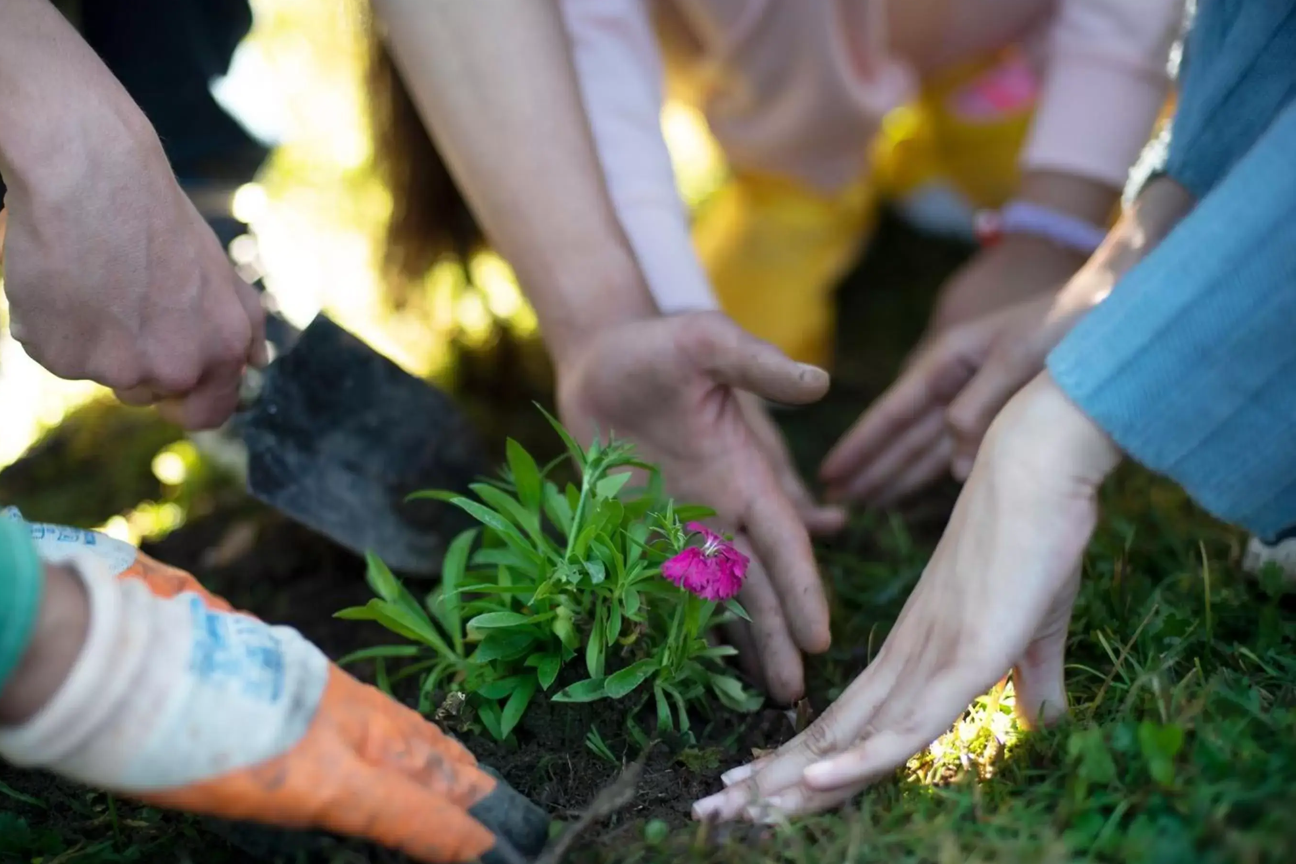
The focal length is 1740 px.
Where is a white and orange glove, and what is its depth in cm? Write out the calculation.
Position in the image: (252, 723)
Edge pixels: (10, 512), (537, 848)
Size in the image = √((537 − 10)² + (848 − 512)²) = 625 px
Physical size ≈ 19.4 cm
Distance from the camera = focal length × physical size ÷ size in the image = 1740 × 19.4 ÷ 625 = 54.0 cm
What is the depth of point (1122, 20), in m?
0.84
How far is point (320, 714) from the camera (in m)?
0.55
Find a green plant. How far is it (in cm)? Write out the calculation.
Position in the image: (560, 597)
Edge pixels: (338, 614), (735, 602)
Size in the image = √((735 − 338)² + (614 − 602)²) = 397 px
Physical size ≈ 14.7 cm
Distance from the camera = focal length × physical size ÷ size in the image = 1740 × 14.7 ÷ 397 = 64.4 cm
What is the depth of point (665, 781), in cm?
62.4
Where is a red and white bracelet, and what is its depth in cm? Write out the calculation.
Position in the image: (1037, 226)
Edge pixels: (973, 220), (1105, 235)
Size in the image = √((1105 − 973)² + (235 − 220)²) = 133 px
Physical size ≈ 6.6 cm
Distance from the camera = focal length × physical size ÷ size in the image = 1740 × 6.6 ÷ 133 = 86.3 cm
